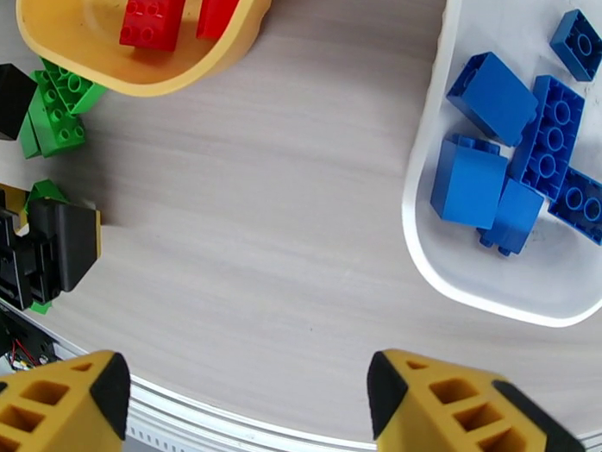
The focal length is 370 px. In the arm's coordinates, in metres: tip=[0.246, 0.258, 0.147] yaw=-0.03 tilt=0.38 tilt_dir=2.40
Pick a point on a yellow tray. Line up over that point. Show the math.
Yellow tray: at (76, 40)
Where the gripper would land: (324, 225)
Error right in the picture ≈ -0.153 m
Error up in the picture ≈ 0.120 m
Picture right, in the arm's axes = (cos(yaw), sin(yaw)) = (cos(-0.03), sin(-0.03)) = (1.000, -0.030)
Picture up, in the arm's axes = (-sin(yaw), cos(yaw)) = (0.030, 1.000)
Move = error right · picture right + error up · picture up = -0.153 · (1.000, -0.030) + 0.120 · (0.030, 1.000) = (-0.149, 0.125) m
New position = tip + move = (0.246, 0.258) + (-0.149, 0.125) = (0.097, 0.383) m
Length of the move = √((-0.149)² + 0.125²) = 0.194 m
Lined up already (within 0.02 m)? 0.194 ≥ 0.02, so no
